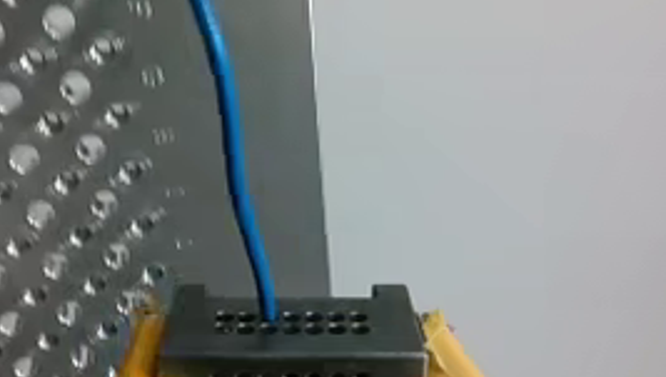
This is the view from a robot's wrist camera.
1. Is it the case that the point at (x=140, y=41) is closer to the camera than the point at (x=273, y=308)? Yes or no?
No.
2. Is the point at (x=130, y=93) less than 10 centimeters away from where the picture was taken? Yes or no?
No.
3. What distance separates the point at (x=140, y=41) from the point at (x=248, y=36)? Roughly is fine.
3 centimeters.
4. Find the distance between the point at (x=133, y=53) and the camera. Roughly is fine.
22 centimeters.
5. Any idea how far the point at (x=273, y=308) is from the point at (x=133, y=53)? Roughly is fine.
13 centimeters.
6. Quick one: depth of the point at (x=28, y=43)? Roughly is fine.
21 centimeters.
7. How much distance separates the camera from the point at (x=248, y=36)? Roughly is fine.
23 centimeters.
